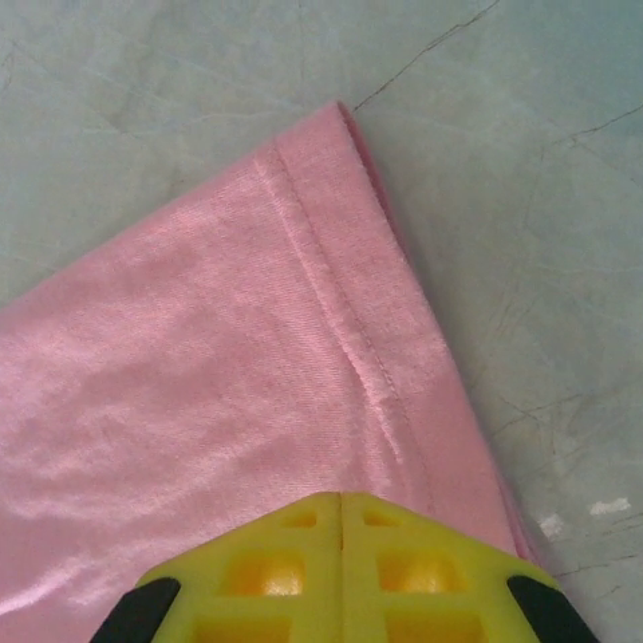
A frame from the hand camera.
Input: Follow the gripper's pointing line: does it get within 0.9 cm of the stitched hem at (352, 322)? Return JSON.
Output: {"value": false}
